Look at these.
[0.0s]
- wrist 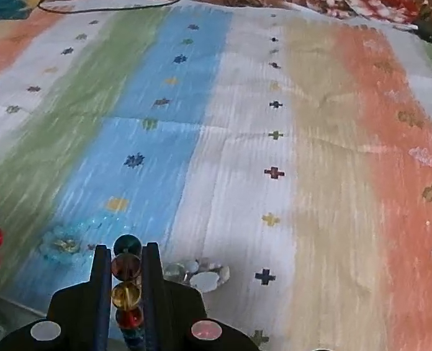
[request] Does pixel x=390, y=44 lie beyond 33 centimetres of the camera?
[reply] Yes
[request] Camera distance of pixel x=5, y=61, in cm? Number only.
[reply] 54.9
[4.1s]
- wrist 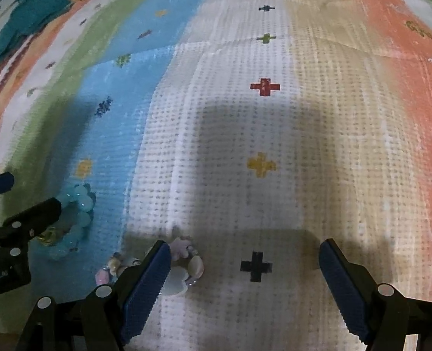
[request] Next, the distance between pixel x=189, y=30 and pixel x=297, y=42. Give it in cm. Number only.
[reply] 11.0
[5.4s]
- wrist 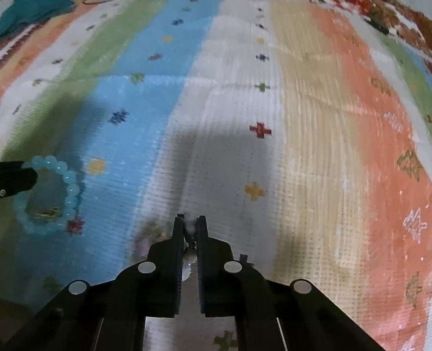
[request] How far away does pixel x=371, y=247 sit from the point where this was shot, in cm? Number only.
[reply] 15.1
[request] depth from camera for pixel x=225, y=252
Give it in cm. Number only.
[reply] 9.3
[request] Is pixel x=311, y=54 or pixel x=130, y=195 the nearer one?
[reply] pixel x=130, y=195
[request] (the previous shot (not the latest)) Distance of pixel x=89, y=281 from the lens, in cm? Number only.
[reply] 13.0
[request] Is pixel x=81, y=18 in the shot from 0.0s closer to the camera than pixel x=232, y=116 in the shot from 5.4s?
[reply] No
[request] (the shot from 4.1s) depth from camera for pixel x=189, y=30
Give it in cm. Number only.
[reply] 20.5
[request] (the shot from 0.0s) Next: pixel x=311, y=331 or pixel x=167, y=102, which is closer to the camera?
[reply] pixel x=311, y=331
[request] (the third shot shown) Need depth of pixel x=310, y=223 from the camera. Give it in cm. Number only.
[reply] 16.0
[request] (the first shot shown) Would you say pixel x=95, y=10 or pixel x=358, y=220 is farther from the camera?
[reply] pixel x=95, y=10
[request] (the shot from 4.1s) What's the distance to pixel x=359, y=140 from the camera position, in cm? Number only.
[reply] 12.4
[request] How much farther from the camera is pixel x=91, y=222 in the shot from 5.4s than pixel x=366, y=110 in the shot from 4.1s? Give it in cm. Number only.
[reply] 2.8
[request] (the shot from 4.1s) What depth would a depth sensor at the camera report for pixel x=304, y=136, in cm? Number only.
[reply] 13.2
